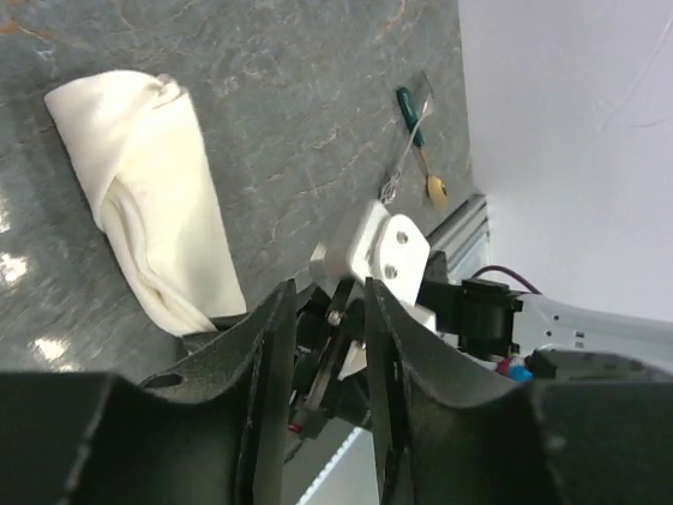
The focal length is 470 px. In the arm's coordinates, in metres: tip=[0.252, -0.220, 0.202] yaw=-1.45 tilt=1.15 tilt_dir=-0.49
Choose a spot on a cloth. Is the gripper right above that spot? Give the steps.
Cloth: at (128, 126)
Where the gripper would land: (67, 256)
Gap right in the image ~ 0.020 m
Gap up in the image ~ 0.073 m
Image right, in the arm's axes = (cos(yaw), sin(yaw)) = (cos(-1.45), sin(-1.45)) = (0.121, -0.993)
Image up, in the arm's axes = (-sin(yaw), cos(yaw)) = (0.993, 0.121)
Move = gap right * image right + gap up * image up = 0.020 * (0.121, -0.993) + 0.073 * (0.993, 0.121) = (0.075, -0.011) m
Target = tip + move = (0.252, -0.220) + (0.075, -0.011) = (0.327, -0.231) m
Distance to move = sqrt(0.075**2 + (-0.011)**2) = 0.076 m
Lined up (within 0.02 m)? 0.076 >= 0.02, so no
